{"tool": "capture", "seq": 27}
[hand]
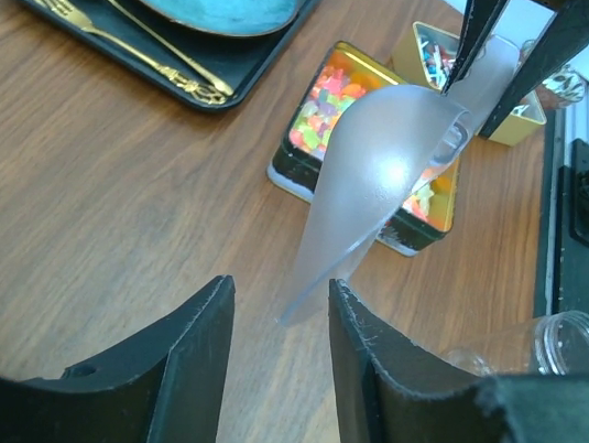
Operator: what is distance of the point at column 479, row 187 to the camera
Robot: The camera is 0.511 m from the point at column 479, row 187.
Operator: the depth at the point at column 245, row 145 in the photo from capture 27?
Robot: Somewhere near 0.405 m.
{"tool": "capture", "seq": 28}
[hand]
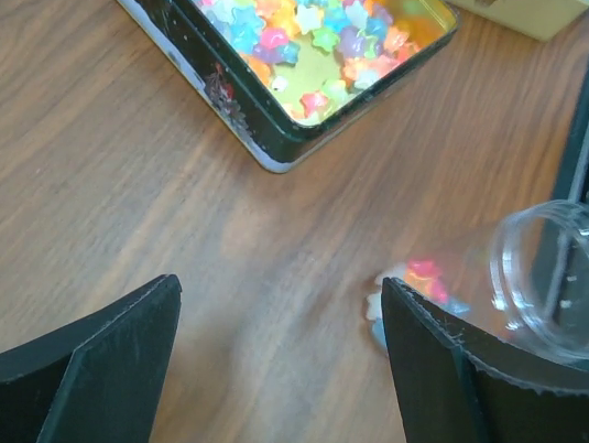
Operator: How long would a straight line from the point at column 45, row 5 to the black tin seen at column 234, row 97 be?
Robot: Best guess: 0.130 m.
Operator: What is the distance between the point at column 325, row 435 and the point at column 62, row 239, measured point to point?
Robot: Roughly 0.170 m.
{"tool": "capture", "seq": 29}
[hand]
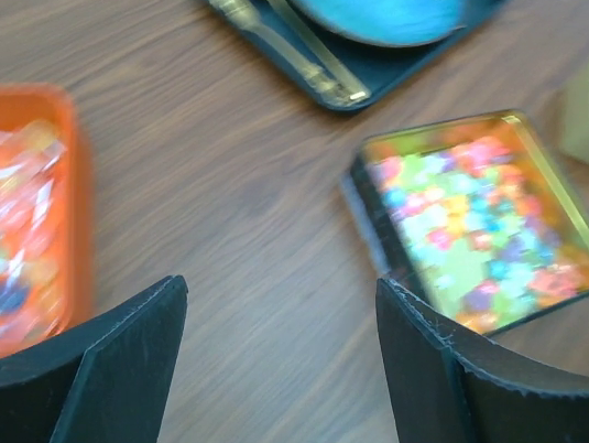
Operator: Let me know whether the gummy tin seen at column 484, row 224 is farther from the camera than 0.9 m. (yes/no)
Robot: No.
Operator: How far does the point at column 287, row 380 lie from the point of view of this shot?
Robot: Approximately 0.305 m.
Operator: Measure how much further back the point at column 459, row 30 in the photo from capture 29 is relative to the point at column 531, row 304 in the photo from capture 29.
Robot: 0.128 m.
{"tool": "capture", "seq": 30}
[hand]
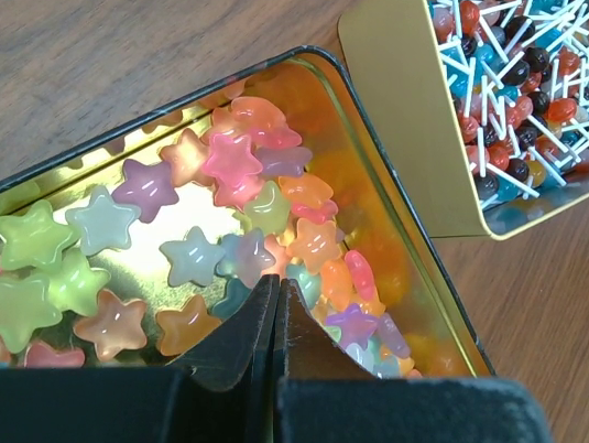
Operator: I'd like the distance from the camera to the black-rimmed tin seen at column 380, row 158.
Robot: I'd say 0.136 m.
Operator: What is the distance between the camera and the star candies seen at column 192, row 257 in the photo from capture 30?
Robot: Approximately 0.150 m.
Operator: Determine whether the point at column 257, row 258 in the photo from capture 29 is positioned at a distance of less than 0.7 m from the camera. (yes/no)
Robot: Yes.
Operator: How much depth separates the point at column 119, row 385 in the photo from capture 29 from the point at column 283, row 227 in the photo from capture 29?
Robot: The point at column 283, row 227 in the photo from capture 29 is 0.260 m farther back.
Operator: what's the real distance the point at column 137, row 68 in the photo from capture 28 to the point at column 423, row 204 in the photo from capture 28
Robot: Straight line: 0.208 m.
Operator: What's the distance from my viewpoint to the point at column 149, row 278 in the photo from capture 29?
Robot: The camera is 0.320 m from the point at column 149, row 278 in the photo from capture 29.
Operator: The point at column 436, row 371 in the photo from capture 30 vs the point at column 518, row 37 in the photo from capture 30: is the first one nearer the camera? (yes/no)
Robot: Yes.
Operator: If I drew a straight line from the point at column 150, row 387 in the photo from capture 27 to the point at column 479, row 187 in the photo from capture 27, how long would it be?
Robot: It's about 0.513 m.
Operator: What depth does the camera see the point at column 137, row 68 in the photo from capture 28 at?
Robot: It's 0.263 m away.
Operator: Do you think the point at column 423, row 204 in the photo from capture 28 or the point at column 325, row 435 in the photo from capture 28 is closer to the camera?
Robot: The point at column 325, row 435 in the photo from capture 28 is in front.
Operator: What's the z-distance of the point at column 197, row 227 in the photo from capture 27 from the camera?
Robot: 0.349 m.
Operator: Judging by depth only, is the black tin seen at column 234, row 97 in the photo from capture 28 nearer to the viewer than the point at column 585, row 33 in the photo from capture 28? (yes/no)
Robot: Yes.
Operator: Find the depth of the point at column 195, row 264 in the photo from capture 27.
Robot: Roughly 0.334 m.
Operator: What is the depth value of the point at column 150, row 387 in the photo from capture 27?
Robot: Roughly 0.066 m.
